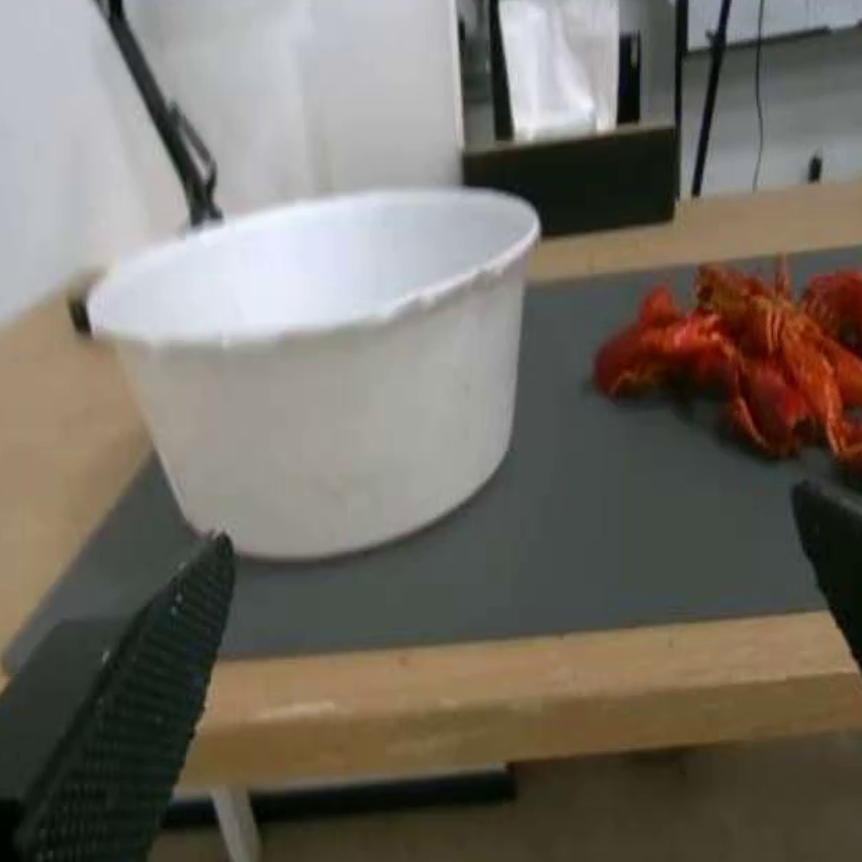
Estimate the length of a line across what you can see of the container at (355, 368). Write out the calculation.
Actual span ≈ 18.8 cm
Endpoints: (146, 423), (520, 325)
Span in the image = √((520 − 146)² + (423 − 325)²) = 387 px
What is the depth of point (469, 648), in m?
0.272
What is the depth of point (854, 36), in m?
2.589
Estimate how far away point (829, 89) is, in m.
2.678
